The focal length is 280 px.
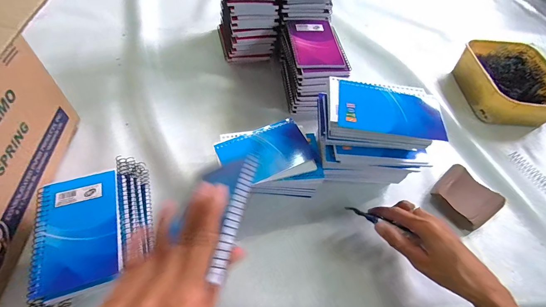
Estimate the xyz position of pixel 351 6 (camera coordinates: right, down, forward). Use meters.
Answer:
(0.219, -0.413, 0.786)

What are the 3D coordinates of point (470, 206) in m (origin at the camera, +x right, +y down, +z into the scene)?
(0.293, 0.079, 0.416)

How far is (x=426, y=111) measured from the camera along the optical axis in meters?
0.353

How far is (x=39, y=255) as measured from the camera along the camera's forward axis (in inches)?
11.65

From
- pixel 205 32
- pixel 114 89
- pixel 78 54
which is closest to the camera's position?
pixel 114 89

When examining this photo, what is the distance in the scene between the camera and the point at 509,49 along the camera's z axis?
24.76 inches

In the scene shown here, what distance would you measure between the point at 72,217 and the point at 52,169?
0.134 m

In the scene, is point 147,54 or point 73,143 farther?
point 147,54

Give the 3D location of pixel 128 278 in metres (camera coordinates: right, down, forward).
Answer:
(-0.099, 0.086, 0.194)

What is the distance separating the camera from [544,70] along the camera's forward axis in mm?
576

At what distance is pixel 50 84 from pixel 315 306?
486mm

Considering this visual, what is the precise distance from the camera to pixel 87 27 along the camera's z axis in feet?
2.112

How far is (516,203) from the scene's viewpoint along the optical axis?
17.99 inches

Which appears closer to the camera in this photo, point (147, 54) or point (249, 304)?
point (249, 304)

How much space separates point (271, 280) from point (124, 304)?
218 mm

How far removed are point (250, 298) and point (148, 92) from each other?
412 mm

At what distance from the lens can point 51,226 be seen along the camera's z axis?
1.031 ft

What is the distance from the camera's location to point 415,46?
0.680m

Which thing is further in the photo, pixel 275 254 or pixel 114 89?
pixel 114 89

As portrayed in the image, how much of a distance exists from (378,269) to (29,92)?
1.721ft

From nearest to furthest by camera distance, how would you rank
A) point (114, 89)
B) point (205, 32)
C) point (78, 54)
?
point (114, 89), point (78, 54), point (205, 32)

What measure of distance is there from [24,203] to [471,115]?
773 mm

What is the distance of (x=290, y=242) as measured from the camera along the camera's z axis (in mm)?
388
